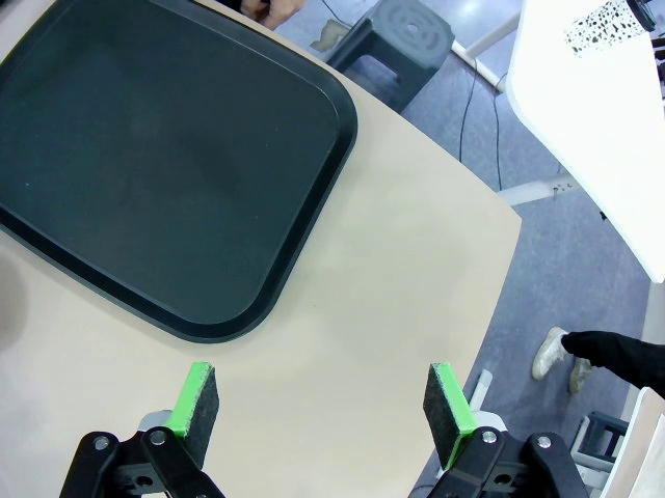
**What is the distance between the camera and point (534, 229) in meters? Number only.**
1.61

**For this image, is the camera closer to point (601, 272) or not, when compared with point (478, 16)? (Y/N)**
N.

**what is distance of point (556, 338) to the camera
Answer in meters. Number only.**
1.57

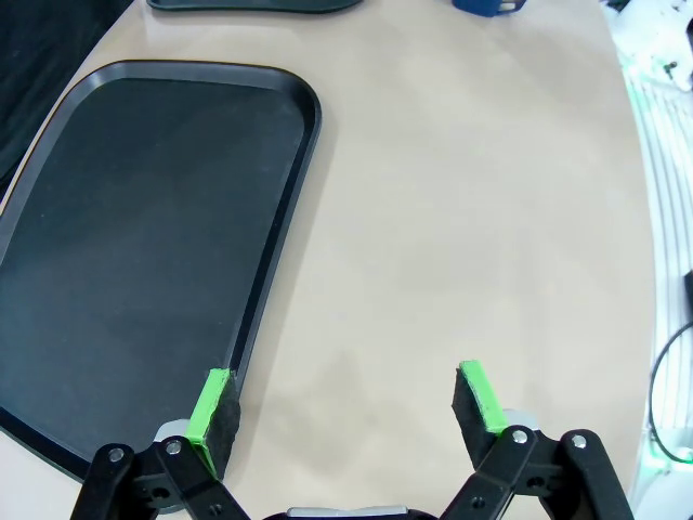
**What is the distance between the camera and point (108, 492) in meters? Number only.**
0.07

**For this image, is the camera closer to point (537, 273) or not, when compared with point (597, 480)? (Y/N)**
N.

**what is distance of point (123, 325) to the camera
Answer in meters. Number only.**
0.24

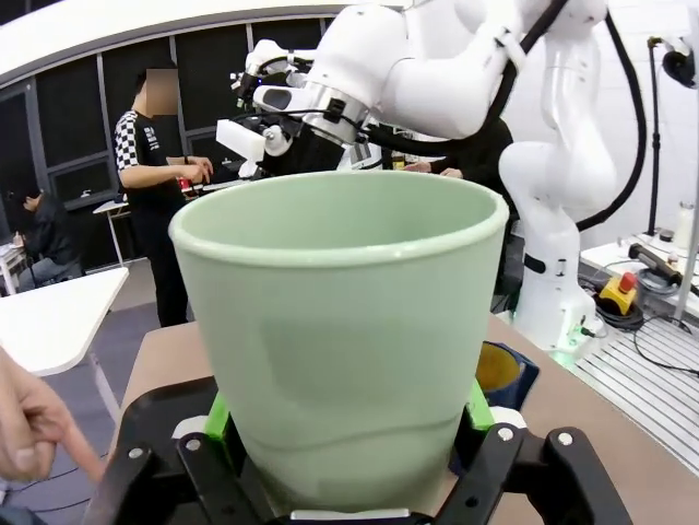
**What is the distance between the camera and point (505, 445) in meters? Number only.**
0.09

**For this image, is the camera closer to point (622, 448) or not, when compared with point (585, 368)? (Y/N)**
Y.

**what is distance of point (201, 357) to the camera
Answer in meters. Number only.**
0.60

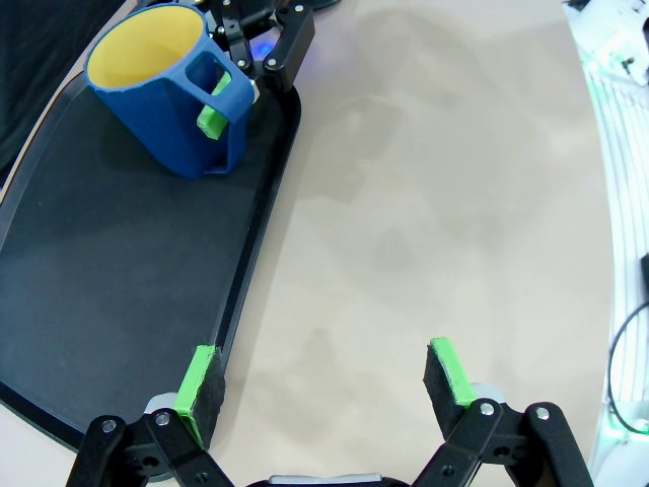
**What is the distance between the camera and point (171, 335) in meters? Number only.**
0.24

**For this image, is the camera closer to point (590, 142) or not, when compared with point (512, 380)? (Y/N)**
N.

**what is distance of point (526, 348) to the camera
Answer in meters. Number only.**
0.24

